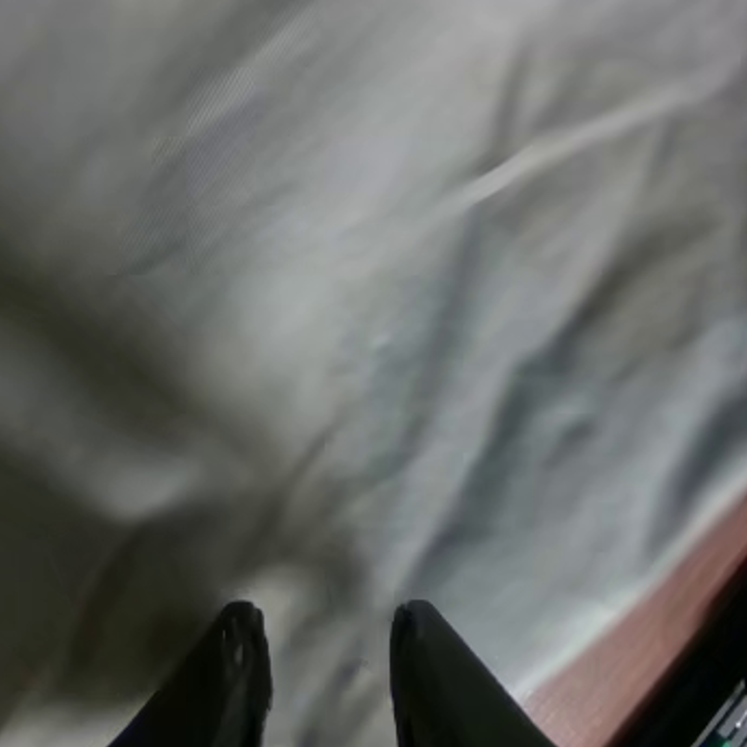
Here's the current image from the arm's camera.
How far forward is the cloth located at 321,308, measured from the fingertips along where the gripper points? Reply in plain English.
4.2cm ahead.
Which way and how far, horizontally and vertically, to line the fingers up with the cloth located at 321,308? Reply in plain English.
Approximately 0.1cm to the left and 3.2cm up.
